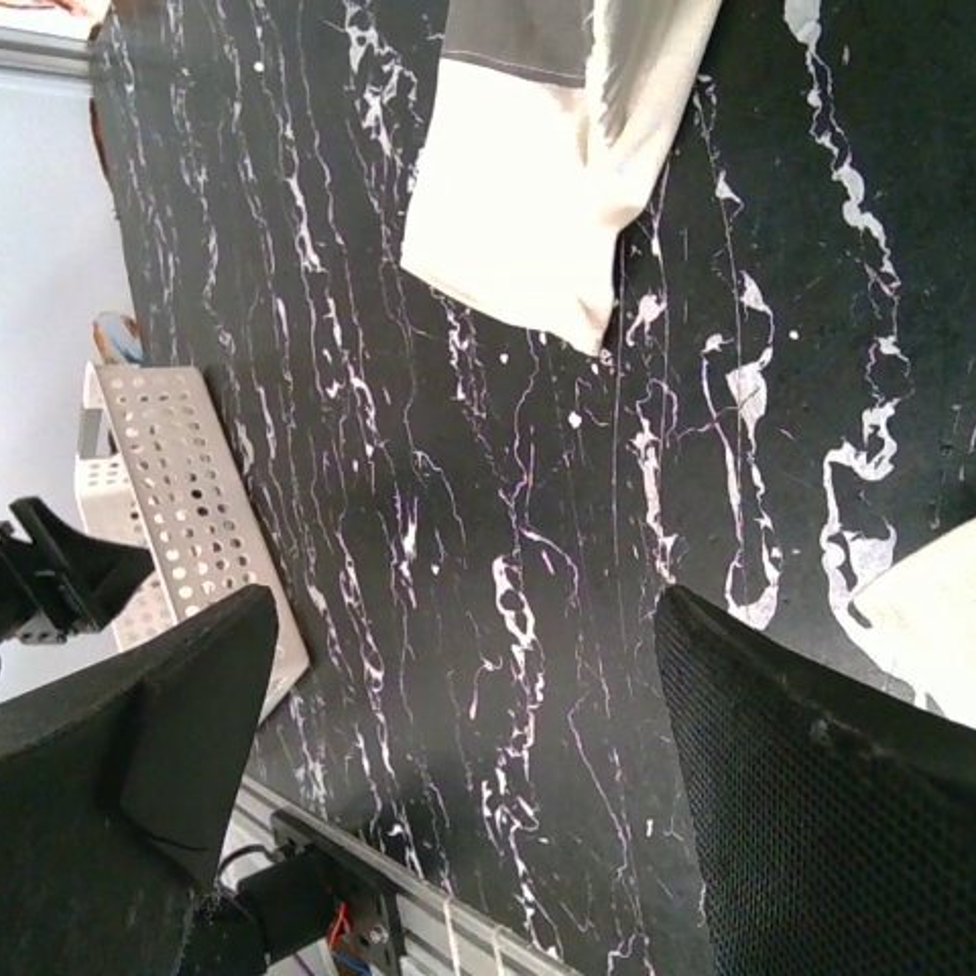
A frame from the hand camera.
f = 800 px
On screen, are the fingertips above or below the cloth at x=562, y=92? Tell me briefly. In the image, the fingertips are below the cloth at x=562, y=92.
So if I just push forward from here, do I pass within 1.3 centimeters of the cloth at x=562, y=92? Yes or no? No.
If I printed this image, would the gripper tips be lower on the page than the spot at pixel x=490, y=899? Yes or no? No.
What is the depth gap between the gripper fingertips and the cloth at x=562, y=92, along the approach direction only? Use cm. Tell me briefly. The cloth at x=562, y=92: 20.1 centimeters.
